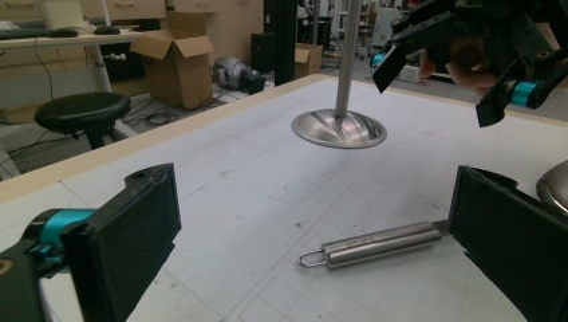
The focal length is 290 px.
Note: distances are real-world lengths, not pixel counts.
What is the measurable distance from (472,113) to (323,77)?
36.2cm

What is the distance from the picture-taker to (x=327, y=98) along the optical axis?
1.993ft

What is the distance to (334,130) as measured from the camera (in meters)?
0.443

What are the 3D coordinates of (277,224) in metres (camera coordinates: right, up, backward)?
(-0.004, -0.059, -0.268)

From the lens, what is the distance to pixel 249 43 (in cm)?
318.5

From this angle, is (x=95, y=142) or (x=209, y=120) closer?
(x=209, y=120)

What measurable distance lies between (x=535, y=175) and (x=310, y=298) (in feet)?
1.133

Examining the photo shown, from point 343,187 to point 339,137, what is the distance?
12.3cm

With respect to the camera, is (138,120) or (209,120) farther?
(138,120)

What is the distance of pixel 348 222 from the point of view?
0.274 meters

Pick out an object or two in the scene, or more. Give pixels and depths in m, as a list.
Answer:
- handle [375, 244]: 0.230 m

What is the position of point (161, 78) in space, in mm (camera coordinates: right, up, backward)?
(-957, 646, -2281)

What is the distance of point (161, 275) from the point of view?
214mm

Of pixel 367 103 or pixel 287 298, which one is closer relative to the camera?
pixel 287 298

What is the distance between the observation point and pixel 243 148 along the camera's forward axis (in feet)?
1.311

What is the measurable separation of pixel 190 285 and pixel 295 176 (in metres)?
0.171

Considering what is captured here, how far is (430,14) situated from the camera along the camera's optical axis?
24.8 centimetres

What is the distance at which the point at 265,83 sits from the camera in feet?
9.170
